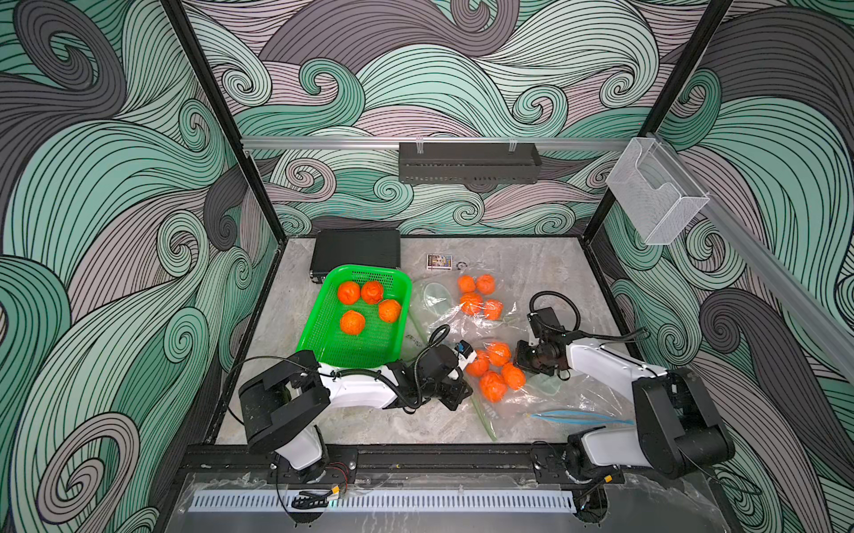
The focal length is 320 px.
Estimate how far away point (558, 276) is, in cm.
112.0
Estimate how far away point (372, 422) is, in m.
0.816
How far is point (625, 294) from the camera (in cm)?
106.6
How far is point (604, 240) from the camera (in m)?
1.179
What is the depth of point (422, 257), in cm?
117.1
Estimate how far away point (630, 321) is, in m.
1.042
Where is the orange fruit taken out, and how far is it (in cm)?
(349, 292), 98.7 cm
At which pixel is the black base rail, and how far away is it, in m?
(340, 462), 0.746 m
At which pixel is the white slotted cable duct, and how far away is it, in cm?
(509, 501), 71.0 cm
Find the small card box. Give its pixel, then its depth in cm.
(435, 262), 113.5 cm
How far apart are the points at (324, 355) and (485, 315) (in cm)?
48.4
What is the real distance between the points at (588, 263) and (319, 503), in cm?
109.6
